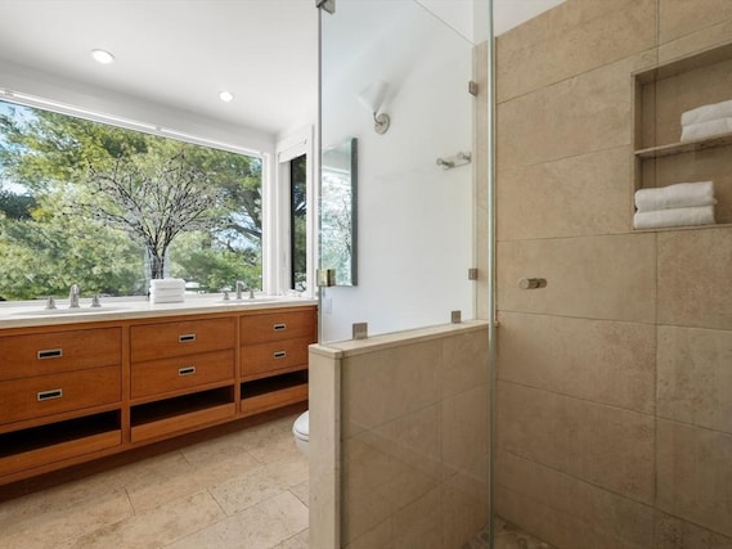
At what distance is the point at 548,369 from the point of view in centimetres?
140

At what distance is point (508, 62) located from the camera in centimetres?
150

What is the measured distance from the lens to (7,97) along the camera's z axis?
2.30 metres

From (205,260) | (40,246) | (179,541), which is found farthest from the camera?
(205,260)

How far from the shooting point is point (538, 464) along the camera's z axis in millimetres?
1437

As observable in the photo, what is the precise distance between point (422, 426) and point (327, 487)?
39 cm

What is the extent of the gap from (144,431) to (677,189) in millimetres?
2707

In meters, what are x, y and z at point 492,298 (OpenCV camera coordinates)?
(0.56, 0.11, 1.55)

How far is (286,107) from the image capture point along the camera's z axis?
9.49 ft

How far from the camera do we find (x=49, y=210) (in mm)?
2424

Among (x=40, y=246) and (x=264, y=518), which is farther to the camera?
(x=40, y=246)

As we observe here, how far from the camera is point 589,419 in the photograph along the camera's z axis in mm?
1295

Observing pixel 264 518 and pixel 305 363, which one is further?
pixel 305 363

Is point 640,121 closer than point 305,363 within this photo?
Yes

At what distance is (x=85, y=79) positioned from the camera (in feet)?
8.03

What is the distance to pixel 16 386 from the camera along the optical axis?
1.76m

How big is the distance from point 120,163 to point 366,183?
2.12 meters

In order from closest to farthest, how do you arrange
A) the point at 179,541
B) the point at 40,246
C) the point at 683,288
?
the point at 683,288 → the point at 179,541 → the point at 40,246

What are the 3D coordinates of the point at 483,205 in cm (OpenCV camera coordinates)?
(53, -31, 158)

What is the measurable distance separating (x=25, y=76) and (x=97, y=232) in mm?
1000

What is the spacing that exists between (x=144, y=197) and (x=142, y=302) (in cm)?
80

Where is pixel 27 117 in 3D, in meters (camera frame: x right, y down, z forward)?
(-2.15, -1.00, 2.38)

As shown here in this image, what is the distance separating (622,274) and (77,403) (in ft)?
8.41
